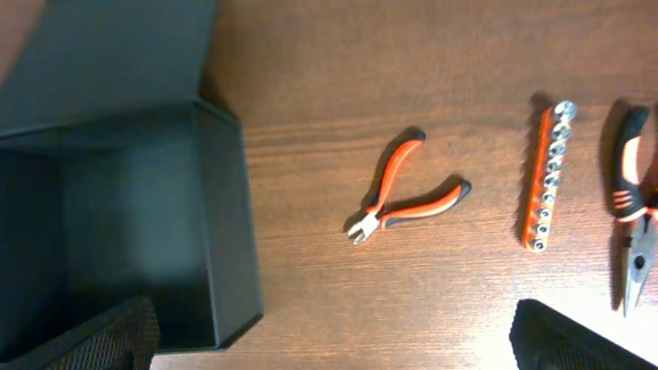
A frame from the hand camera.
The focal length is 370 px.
> Not the pixel distance, the real one: how far is the point at column 478, row 60 from the point at column 170, row 310? (Unit: cm)
Roughly 36.4 cm
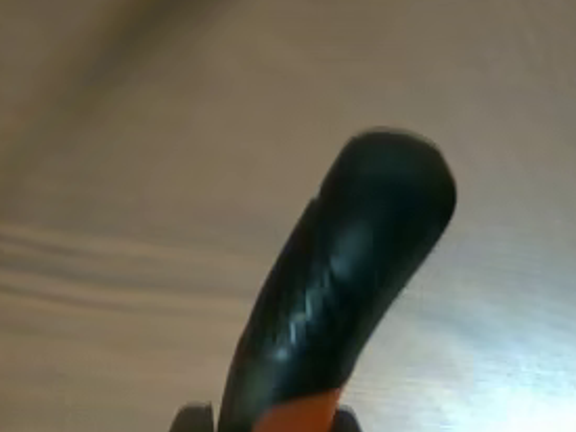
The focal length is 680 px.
> Not the pixel distance, the real one: how far is the point at column 327, row 80 from the point at column 572, row 202? (Unit: cm)
Roughly 10.1 cm
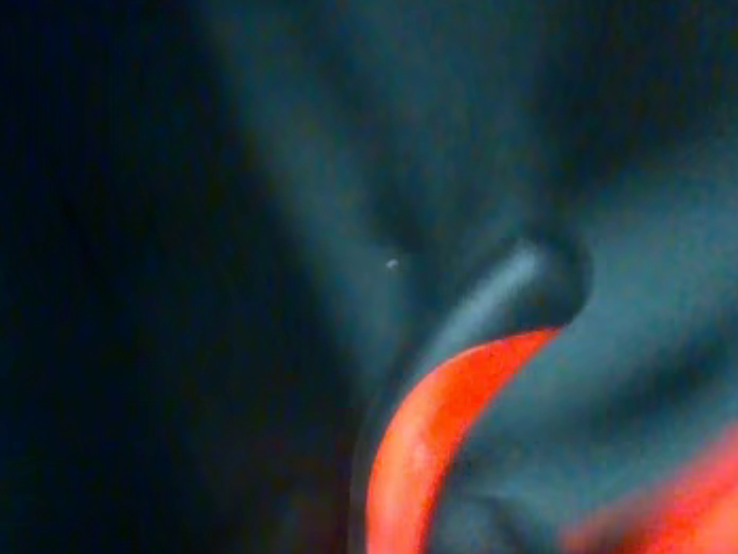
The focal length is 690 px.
> Not the pixel distance, the real one: how far is the point at column 285, row 353 from the point at column 567, row 168? (Unit: cm)
Roughly 6.5 cm
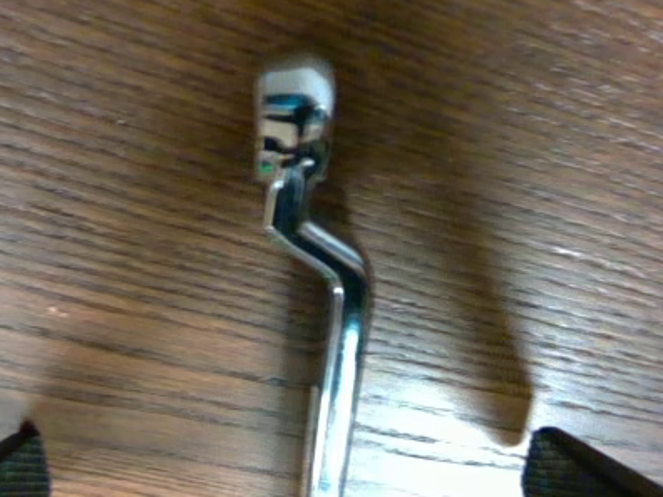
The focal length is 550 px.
> Not the pixel distance, the real one: how far is the point at column 652, row 375 from the point at column 275, row 422? (Unit: cm)
Roughly 6.7 cm
